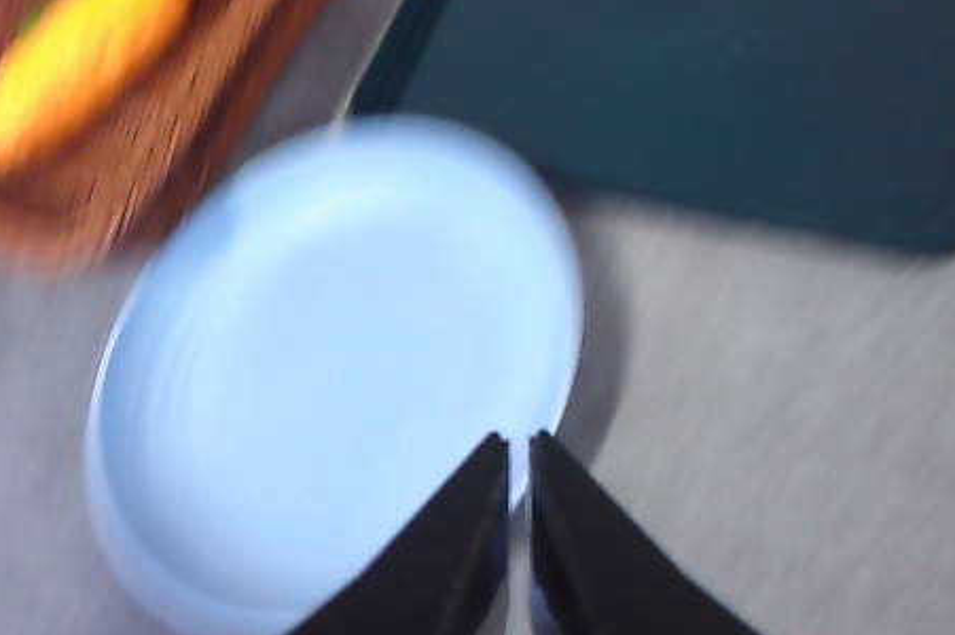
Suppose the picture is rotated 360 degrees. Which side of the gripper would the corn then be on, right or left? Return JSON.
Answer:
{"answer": "left"}
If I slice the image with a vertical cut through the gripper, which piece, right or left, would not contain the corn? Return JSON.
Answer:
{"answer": "right"}
